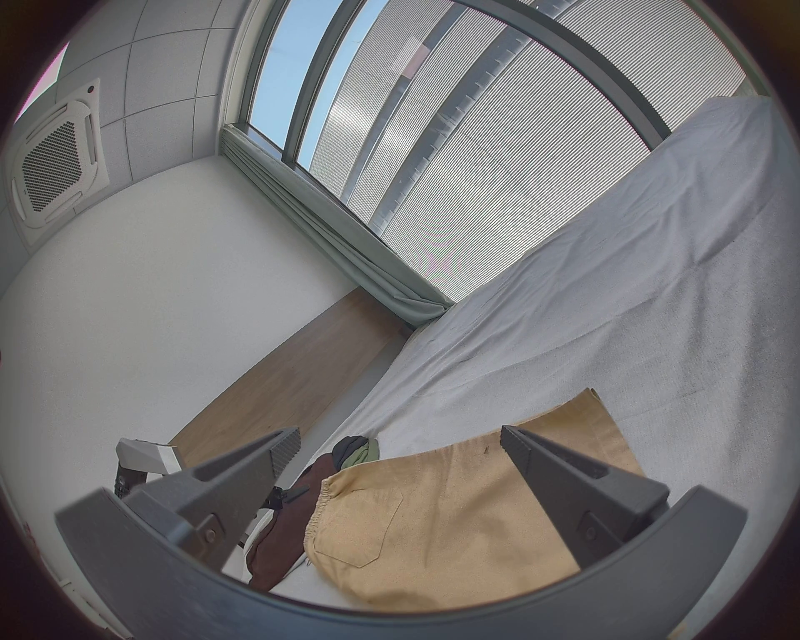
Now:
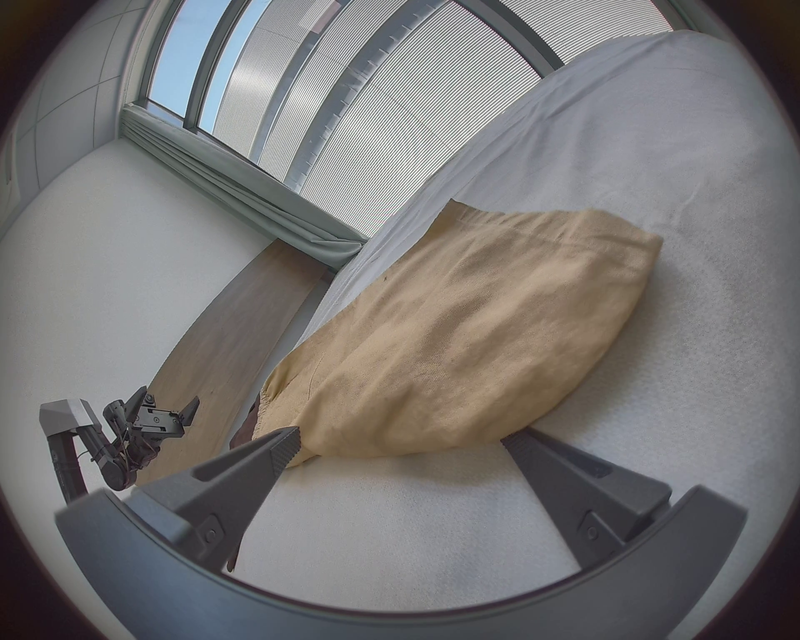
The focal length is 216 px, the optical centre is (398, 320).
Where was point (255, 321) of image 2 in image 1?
[325, 367]
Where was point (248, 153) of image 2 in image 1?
[340, 192]
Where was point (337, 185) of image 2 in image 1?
[427, 244]
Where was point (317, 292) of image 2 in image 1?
[391, 348]
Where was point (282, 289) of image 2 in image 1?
[358, 339]
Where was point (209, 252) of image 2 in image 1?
[294, 288]
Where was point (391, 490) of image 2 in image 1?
out of view
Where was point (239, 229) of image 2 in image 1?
[326, 270]
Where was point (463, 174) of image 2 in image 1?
[585, 295]
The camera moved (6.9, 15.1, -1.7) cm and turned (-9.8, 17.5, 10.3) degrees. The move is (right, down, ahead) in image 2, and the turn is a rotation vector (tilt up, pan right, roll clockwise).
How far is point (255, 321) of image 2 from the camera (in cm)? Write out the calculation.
Match in image 1: (325, 367)
Lens distortion: too large to triangulate
Depth by eye ≈ 95.0 cm
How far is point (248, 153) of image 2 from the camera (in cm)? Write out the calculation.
Match in image 1: (340, 192)
Lens distortion: too large to triangulate
Depth by eye ≈ 95.5 cm
